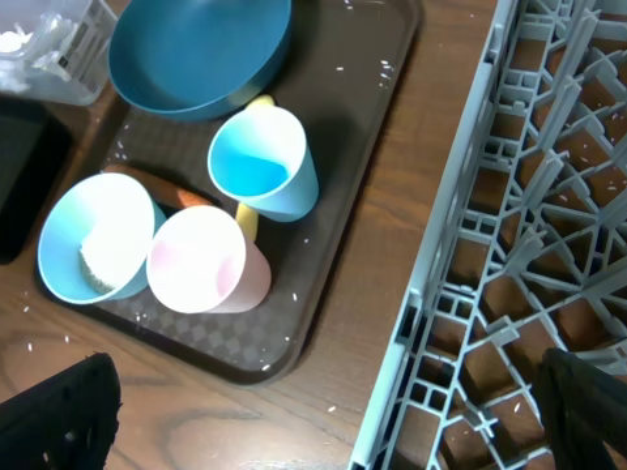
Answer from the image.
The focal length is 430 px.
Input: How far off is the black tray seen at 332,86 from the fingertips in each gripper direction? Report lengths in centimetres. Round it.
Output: right by 1, up by 3, forward by 36
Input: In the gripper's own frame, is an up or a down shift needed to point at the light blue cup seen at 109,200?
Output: down
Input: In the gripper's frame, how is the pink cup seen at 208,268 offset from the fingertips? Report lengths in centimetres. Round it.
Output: left by 10, down by 11, forward by 24
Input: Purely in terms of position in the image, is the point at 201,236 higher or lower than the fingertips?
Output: higher
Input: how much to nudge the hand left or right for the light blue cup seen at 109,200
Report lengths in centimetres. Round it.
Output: left by 20
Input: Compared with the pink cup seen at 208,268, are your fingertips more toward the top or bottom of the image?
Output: bottom
